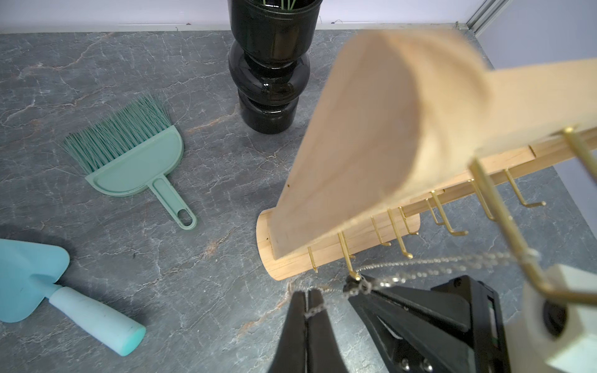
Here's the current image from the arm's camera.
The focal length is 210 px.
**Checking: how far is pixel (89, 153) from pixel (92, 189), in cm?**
about 4.5 cm

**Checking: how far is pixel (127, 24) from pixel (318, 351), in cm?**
about 52.2 cm

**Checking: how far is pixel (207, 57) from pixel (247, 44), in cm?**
about 21.0 cm

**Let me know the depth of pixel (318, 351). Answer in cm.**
about 6.3 cm

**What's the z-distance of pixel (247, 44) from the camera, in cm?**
about 20.8 cm

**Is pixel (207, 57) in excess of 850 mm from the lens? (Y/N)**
N

